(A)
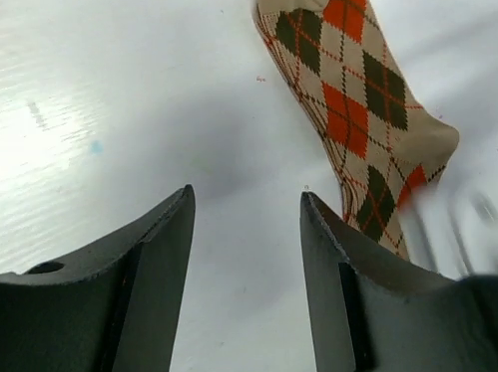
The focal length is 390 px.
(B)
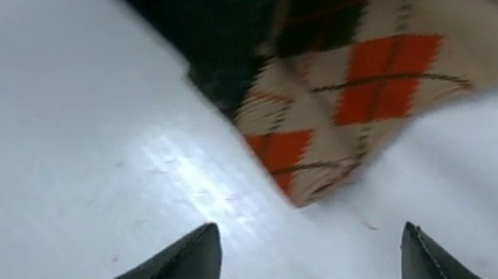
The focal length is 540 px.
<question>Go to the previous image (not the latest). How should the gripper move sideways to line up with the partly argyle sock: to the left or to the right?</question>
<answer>Right.</answer>
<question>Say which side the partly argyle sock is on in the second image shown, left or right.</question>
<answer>Right.</answer>
